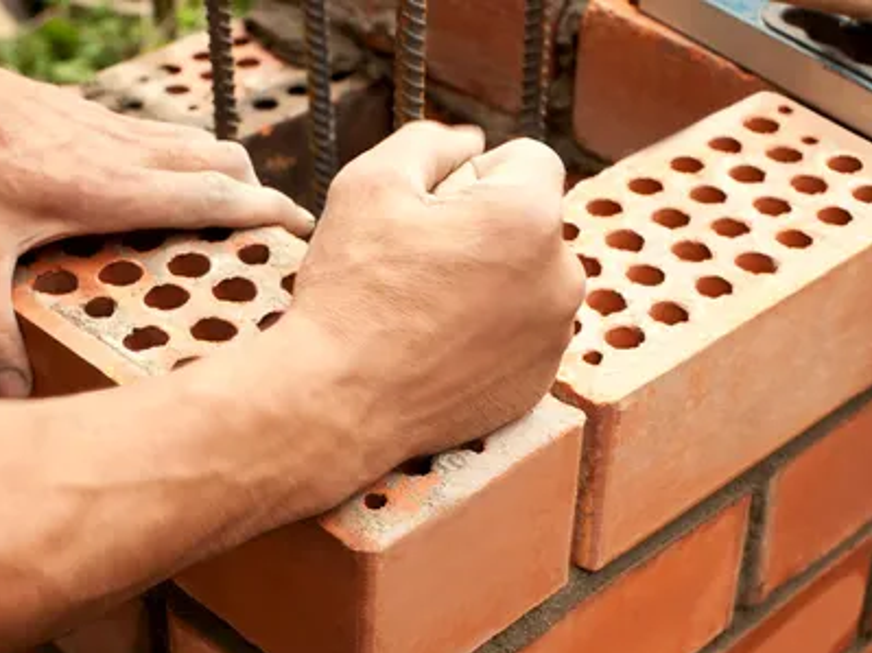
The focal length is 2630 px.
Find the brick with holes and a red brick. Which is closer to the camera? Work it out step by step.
Brick with holes: at (357, 551), depth ≈ 89.1 cm
Red brick: at (735, 304), depth ≈ 99.6 cm
Depths: 89.1 < 99.6
Closer: brick with holes
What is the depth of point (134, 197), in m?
0.994
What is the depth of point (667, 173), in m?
1.071
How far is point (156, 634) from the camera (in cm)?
102.6
